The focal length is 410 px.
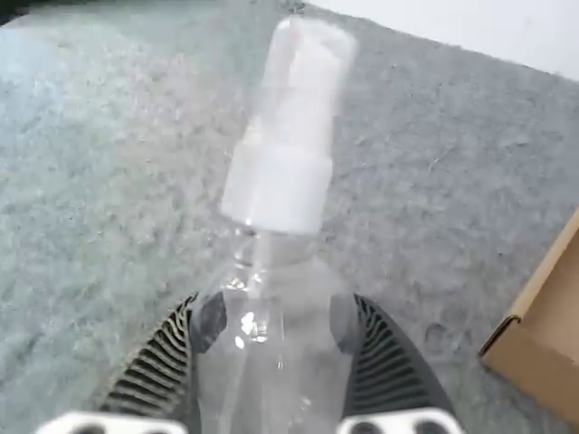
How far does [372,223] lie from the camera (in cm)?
26.0

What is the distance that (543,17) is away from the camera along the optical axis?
34.4 cm

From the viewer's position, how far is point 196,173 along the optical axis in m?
0.29

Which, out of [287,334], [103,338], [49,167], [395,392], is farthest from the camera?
[49,167]

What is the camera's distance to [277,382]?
111 millimetres

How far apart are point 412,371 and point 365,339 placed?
1.6 cm

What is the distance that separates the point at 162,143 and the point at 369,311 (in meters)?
0.25

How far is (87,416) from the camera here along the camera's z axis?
0.07m

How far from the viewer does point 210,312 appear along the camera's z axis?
114mm

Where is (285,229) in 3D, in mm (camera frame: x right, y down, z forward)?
(-3, 3, 114)

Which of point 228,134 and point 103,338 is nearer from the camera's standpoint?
point 103,338

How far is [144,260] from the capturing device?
25.3cm

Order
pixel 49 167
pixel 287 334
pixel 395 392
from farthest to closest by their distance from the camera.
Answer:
pixel 49 167
pixel 287 334
pixel 395 392

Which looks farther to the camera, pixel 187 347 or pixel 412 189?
pixel 412 189

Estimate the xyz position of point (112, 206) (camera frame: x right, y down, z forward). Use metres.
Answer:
(-0.128, -0.008, 0.284)

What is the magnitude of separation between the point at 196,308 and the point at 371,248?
6.11 inches

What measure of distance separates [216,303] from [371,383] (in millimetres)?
49

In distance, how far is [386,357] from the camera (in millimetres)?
94

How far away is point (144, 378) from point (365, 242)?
0.18m

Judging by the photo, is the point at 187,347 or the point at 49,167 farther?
the point at 49,167

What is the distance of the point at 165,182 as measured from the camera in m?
0.29

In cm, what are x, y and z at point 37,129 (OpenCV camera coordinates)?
(-21.4, -7.3, 33.7)
